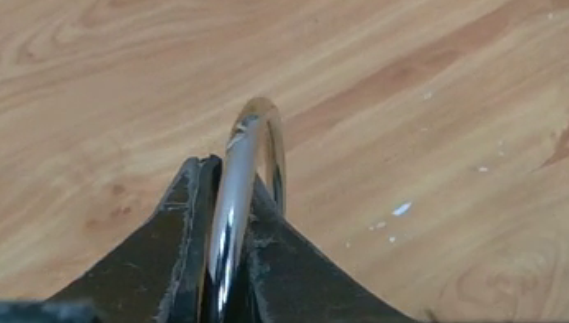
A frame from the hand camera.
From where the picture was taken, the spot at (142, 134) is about 33.1 cm away.
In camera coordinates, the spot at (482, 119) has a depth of 31.6 cm.
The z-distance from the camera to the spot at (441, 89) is 32.3 cm.
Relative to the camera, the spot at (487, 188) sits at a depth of 30.5 cm.
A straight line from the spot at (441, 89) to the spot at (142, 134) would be 13.8 cm long.
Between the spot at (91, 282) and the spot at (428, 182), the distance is 23.9 cm.
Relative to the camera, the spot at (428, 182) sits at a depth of 30.9 cm.
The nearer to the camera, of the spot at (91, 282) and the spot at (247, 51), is the spot at (91, 282).
